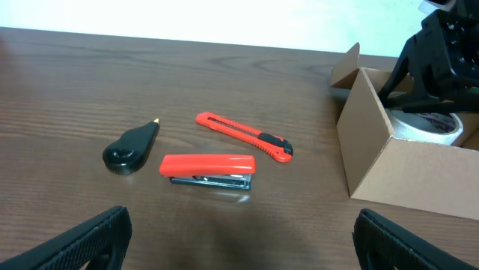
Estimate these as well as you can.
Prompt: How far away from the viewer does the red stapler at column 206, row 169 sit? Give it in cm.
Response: 25.6 cm

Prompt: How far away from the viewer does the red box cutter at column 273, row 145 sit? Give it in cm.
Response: 31.9 cm

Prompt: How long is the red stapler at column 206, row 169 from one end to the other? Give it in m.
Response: 0.099 m

